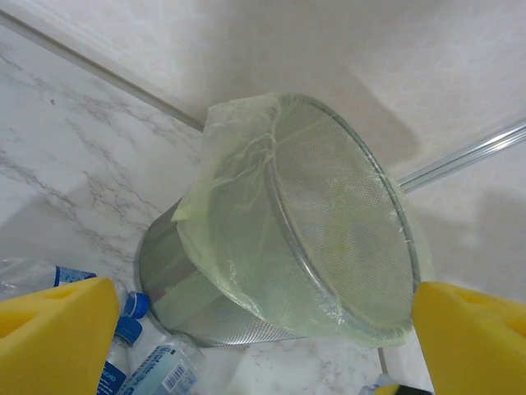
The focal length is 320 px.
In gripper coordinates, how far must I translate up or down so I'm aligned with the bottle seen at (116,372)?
down by 23.5 centimeters
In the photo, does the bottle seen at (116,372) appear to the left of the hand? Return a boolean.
true
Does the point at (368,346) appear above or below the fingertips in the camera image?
below
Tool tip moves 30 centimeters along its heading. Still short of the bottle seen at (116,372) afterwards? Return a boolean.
false
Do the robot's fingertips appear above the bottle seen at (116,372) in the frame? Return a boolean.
true
